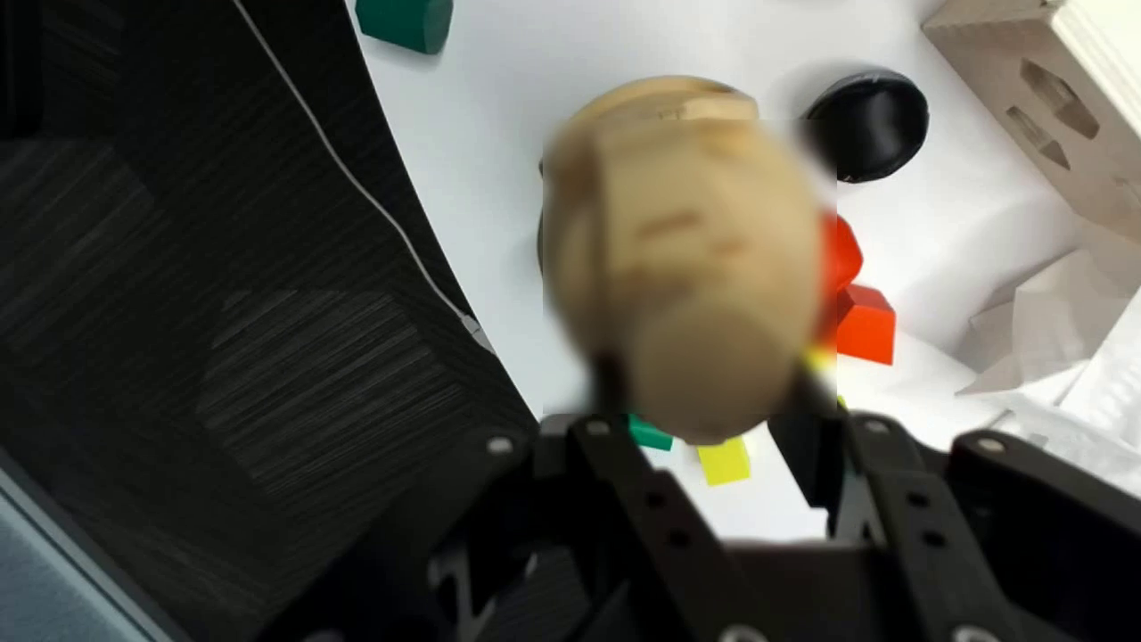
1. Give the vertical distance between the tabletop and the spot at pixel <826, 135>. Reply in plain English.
Relative to the tabletop, the height of the spot at pixel <826, 135> is 1.2 inches.
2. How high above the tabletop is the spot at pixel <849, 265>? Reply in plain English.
The spot at pixel <849, 265> is 1.2 inches above the tabletop.
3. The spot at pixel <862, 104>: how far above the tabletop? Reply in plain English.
The spot at pixel <862, 104> is 1.5 inches above the tabletop.
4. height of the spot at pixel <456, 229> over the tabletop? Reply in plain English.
Relative to the tabletop, the height of the spot at pixel <456, 229> is 0.0 inches.
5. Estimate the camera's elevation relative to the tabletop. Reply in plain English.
The camera is 16.0 inches above the tabletop.
